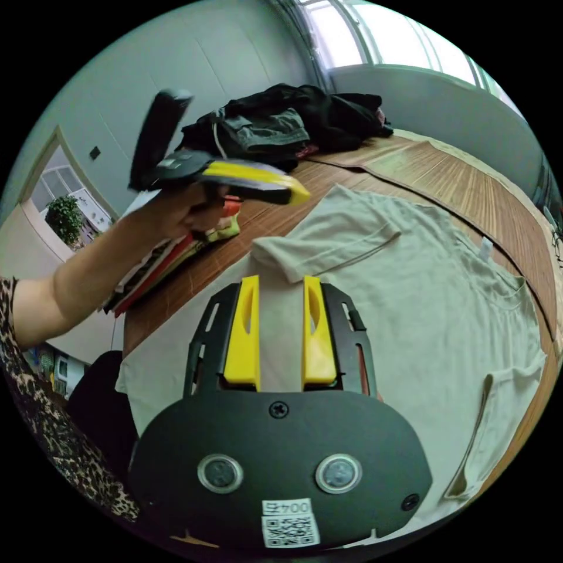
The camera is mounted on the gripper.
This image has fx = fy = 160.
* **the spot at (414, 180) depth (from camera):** 28.8 centimetres
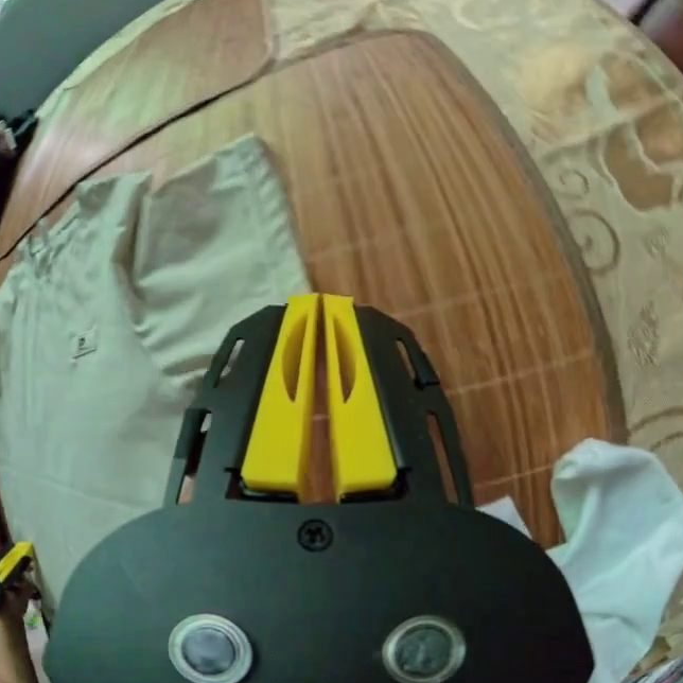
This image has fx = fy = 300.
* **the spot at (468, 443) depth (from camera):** 17.2 centimetres
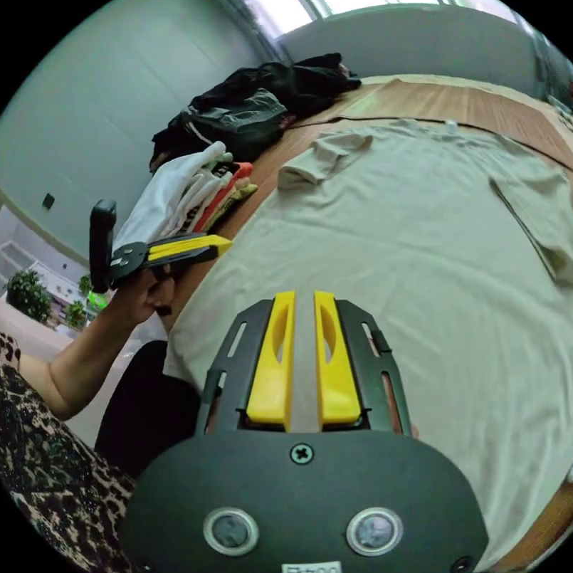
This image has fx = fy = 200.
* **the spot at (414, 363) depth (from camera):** 15.6 centimetres
